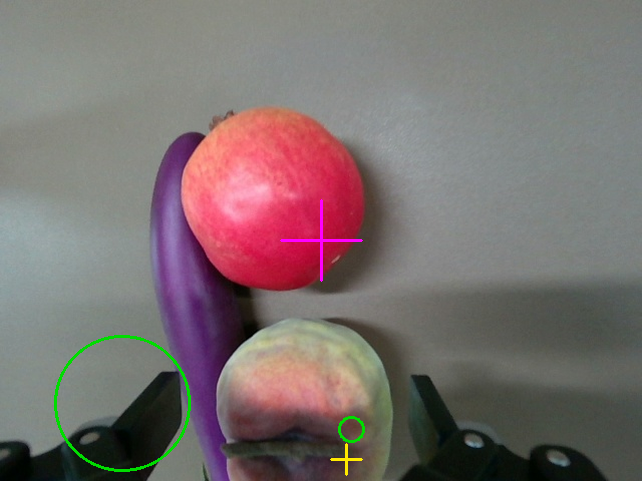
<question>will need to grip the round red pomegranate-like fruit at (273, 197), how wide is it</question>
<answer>Roughly 7.4 cm.</answer>
